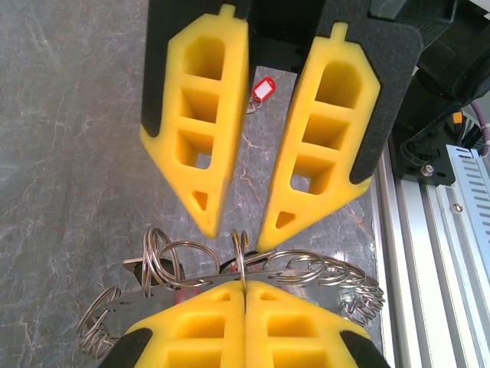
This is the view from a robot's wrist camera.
1. teleop check: sideways distance from claw to the red tag @ <264, 88>? I need it in m.
Roughly 0.024 m right for the red tag @ <264, 88>.
2. How far do you have to raise or lower the gripper, in its own frame, to point straight at the red tag @ <264, 88>? I need it in m.
The red tag @ <264, 88> is 0.013 m up.
3. Forward distance along the gripper's axis, fingertips to the red tag @ <264, 88>? I need it in m.
About 0.347 m along the axis.
